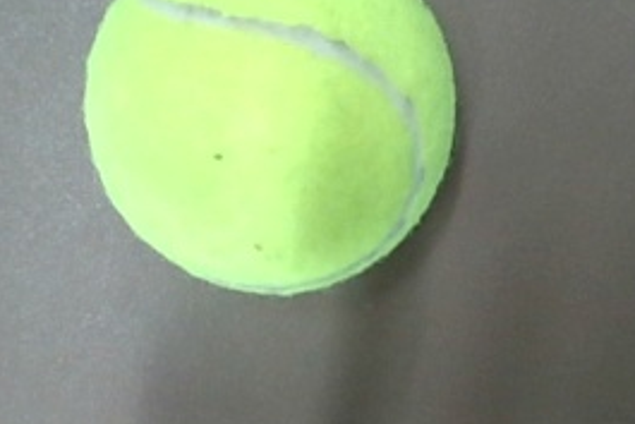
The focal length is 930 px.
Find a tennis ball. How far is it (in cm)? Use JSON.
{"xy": [269, 70], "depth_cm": 14.5}
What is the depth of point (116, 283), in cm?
20.5
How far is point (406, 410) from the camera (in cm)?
20.6
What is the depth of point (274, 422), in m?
0.208
